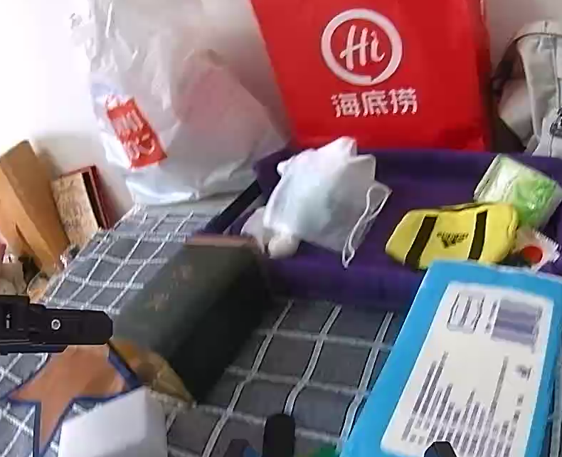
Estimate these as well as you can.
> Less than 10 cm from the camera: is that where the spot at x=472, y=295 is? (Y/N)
N.
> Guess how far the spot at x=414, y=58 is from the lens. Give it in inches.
Approx. 16.1 in.
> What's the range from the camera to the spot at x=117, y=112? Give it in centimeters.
Approx. 51.0 cm.
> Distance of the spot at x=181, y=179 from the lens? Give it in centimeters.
Approx. 54.5 cm.
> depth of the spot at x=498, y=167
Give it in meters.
Approx. 0.370 m.
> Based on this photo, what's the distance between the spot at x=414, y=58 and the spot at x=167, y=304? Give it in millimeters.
Approx. 326 mm.
